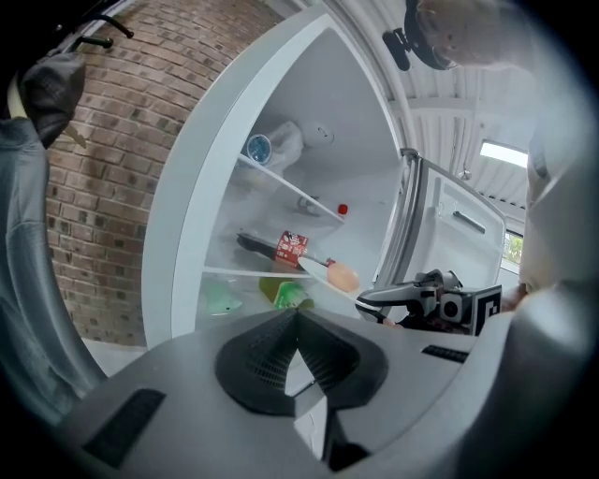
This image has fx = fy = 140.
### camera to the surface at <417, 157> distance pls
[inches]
13.0

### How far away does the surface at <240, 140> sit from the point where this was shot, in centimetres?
8.1

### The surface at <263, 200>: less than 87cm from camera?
Yes.

